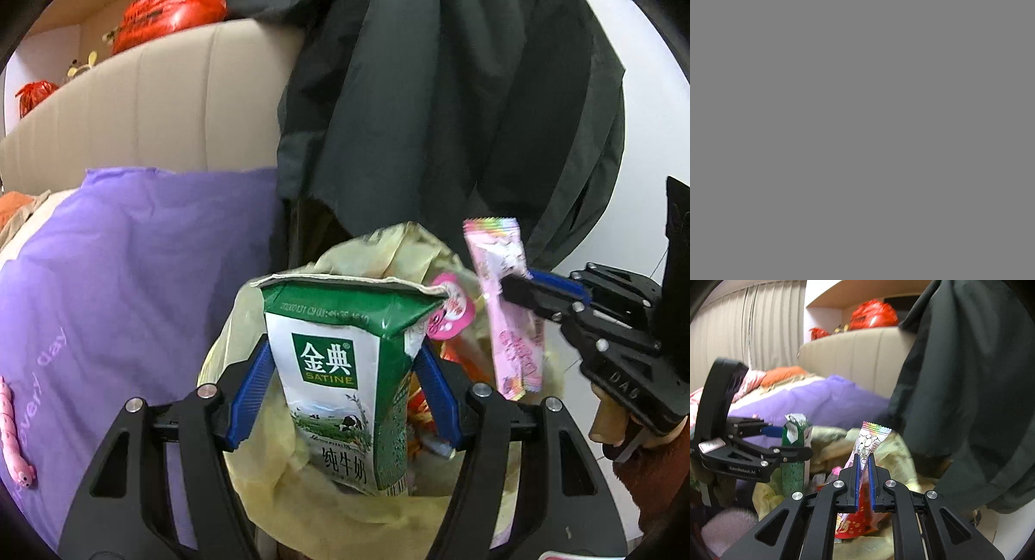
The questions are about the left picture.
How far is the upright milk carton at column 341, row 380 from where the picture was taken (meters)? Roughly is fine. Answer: Roughly 0.09m
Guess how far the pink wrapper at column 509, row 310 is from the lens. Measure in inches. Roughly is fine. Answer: Roughly 5in
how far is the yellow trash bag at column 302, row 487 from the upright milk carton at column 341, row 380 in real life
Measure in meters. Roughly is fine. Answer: Roughly 0.06m
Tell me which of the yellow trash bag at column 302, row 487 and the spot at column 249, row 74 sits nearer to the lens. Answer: The yellow trash bag at column 302, row 487
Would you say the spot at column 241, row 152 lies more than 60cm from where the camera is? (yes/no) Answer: No
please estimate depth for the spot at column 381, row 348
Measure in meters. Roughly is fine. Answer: Roughly 0.09m
